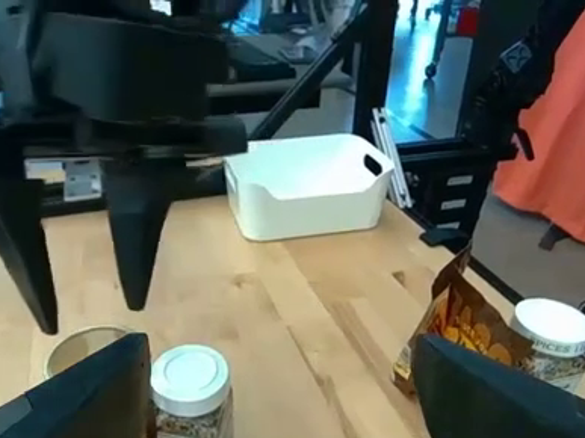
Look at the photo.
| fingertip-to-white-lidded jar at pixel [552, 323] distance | 26.8cm. |
